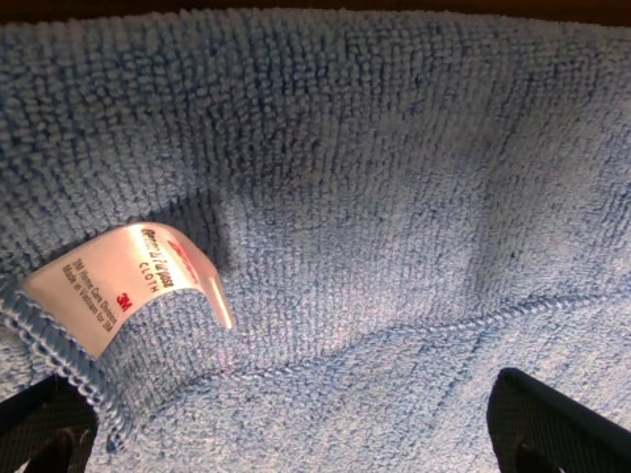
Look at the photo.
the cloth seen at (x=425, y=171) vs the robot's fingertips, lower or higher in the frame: higher
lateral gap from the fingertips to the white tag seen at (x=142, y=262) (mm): left: 26
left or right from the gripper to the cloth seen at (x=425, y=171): right
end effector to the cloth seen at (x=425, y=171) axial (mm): 14
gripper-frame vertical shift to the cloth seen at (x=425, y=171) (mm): up: 46
